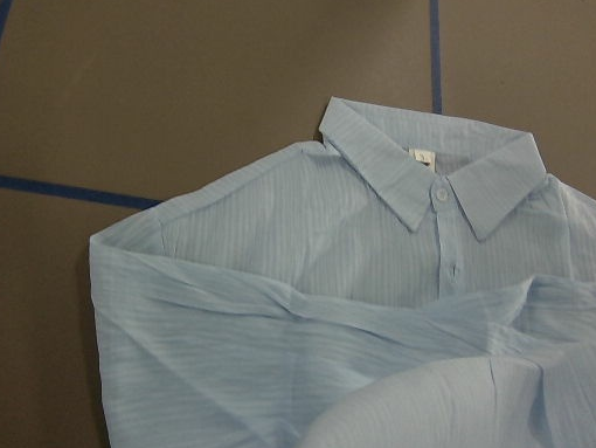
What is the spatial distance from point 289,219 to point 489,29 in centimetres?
31.5

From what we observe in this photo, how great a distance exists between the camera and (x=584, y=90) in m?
0.583

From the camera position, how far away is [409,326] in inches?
17.44

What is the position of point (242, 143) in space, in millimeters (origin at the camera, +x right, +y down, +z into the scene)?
(-47, -69, 462)

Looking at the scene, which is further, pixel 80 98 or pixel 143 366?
pixel 80 98

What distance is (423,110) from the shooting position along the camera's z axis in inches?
20.55

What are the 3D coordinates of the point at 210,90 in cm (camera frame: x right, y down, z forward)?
(-7.6, -11.6, 47.1)

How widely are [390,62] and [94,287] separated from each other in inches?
13.46

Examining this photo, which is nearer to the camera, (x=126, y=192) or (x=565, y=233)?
(x=126, y=192)

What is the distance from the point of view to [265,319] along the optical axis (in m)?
0.416

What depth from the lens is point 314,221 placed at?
449 mm

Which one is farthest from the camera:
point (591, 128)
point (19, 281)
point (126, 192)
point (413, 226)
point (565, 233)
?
point (591, 128)

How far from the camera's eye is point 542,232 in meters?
0.508

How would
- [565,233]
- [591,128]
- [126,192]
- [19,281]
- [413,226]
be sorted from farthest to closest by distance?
1. [591,128]
2. [565,233]
3. [413,226]
4. [126,192]
5. [19,281]

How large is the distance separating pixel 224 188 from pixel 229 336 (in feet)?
0.389

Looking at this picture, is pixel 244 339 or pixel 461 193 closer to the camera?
pixel 244 339

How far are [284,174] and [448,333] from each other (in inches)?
7.38

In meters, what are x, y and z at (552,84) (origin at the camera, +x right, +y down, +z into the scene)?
(0.262, -0.144, 0.574)

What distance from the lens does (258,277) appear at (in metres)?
0.424

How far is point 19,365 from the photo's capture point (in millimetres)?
367

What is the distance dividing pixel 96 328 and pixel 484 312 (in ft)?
1.021

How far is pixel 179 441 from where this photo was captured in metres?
0.374

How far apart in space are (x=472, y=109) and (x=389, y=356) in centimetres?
25.8
